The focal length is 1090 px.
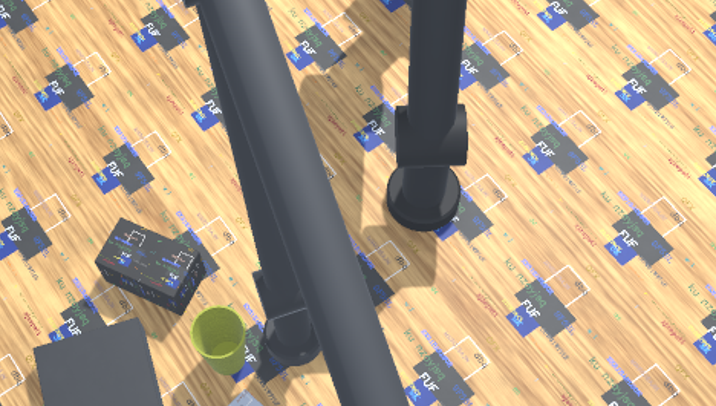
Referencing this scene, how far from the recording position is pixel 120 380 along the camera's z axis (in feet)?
4.572

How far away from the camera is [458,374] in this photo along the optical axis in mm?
1452

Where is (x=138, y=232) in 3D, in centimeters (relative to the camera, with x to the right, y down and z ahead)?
(-29.6, 3.9, 145.7)

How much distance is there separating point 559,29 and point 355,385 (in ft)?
3.399

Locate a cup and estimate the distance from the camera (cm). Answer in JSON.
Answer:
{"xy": [221, 339], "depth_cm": 145.7}

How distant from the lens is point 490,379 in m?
1.449

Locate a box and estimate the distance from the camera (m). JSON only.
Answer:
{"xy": [150, 265], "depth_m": 1.437}

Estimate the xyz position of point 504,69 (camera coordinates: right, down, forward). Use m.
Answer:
(0.217, -0.198, 1.650)

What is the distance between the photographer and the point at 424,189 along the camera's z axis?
1.461 m

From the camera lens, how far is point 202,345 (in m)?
1.412

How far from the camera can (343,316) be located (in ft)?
2.530

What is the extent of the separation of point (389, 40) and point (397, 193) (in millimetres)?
277

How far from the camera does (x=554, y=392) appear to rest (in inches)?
56.77

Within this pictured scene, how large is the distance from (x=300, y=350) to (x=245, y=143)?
1.663ft

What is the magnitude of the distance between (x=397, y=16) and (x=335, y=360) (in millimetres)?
1003

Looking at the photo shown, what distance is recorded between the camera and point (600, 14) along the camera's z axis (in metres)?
1.691
